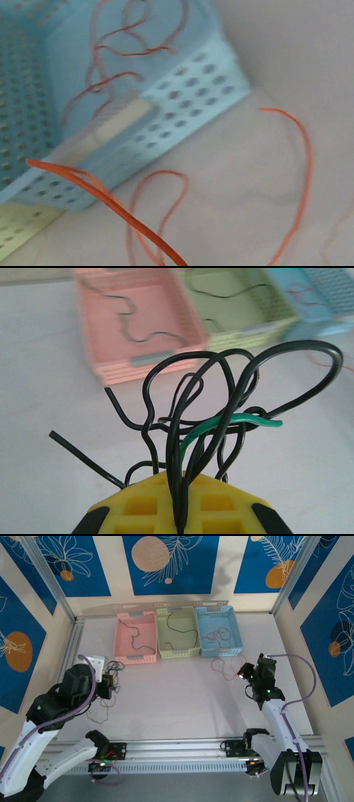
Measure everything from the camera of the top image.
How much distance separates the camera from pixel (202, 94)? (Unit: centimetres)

25.3 cm

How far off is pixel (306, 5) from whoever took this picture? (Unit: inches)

11.1 in

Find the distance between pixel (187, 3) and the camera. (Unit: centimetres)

35.3 cm

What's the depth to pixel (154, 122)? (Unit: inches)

10.1 in

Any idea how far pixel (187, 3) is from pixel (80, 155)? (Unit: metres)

0.191 m

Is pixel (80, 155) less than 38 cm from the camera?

yes

